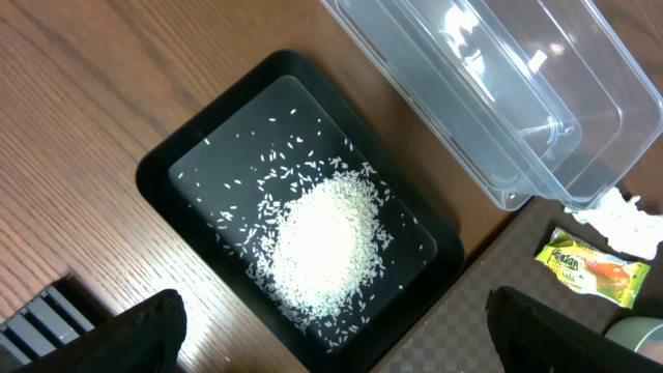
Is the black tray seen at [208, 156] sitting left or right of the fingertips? left
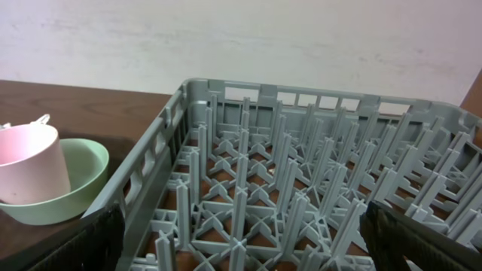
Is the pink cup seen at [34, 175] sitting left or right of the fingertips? left
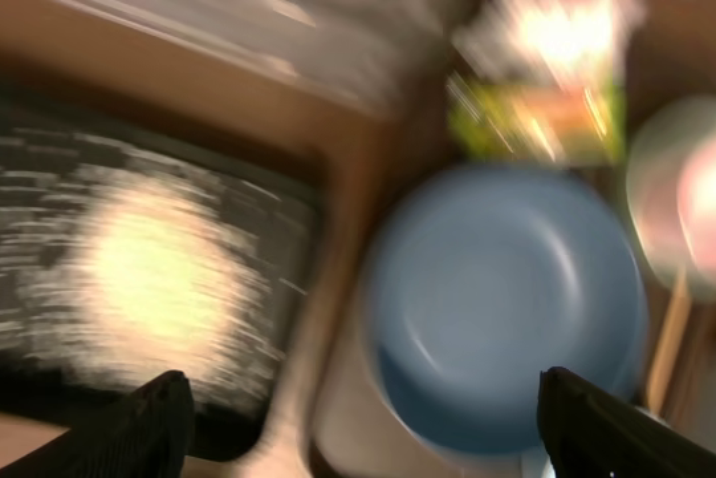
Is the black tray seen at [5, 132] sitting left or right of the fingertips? left
